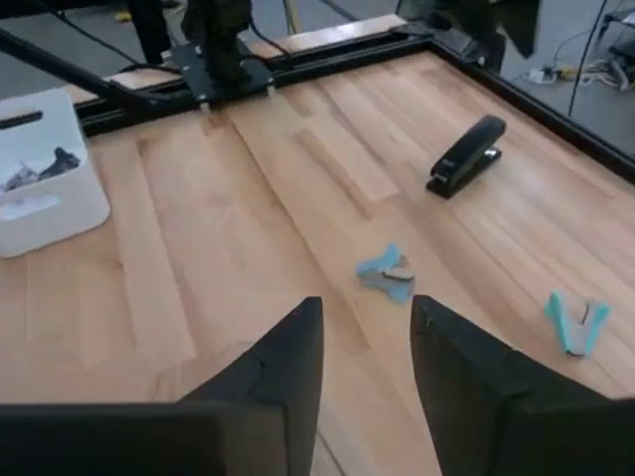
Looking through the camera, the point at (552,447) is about 49 mm away.
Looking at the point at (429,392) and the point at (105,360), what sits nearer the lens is the point at (429,392).
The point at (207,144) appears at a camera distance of 599 mm.
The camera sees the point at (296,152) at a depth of 577 mm.
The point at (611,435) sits 41 mm from the camera.
